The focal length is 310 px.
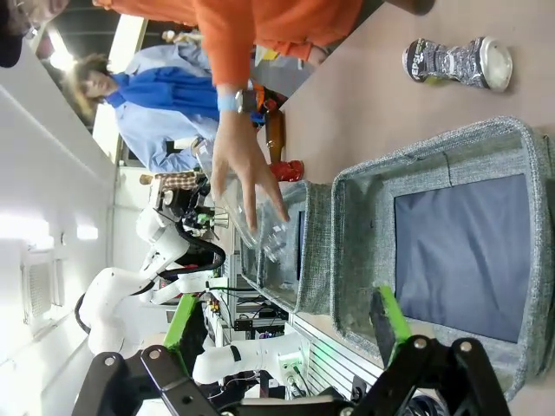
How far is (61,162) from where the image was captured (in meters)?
2.89

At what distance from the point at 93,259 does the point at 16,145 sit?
2.55 m

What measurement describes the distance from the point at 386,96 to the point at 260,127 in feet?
2.87

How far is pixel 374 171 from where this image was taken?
0.37 m

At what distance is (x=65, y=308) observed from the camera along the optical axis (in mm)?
2855

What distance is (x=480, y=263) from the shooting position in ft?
0.89

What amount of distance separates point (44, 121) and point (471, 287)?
3.38 metres

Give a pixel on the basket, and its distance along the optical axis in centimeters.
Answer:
[364, 217], 43.3 centimeters

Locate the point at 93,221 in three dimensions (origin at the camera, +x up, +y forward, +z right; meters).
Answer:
(-0.115, 4.116, -2.740)

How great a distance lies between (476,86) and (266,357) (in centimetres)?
96.9

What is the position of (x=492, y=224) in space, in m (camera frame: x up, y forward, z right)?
(-0.011, 0.260, 0.213)

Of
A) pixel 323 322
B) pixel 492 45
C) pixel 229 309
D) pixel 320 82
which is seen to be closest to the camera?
pixel 492 45

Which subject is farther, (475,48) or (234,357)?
(234,357)

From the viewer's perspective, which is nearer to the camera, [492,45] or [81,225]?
[492,45]

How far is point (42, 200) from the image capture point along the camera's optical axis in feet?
8.14

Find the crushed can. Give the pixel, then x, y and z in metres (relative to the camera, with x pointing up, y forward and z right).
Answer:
(455, 63), at (0.155, 0.262, 0.184)

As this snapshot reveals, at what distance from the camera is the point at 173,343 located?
0.10m

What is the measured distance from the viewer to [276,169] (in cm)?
75.3

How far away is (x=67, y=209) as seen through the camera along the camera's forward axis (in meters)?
3.12
